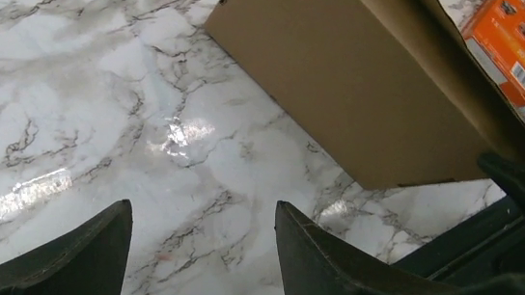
To reach the orange printed snack box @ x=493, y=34, the hand has to go right.
The axial distance from the jaws to the orange printed snack box is 266 millimetres.
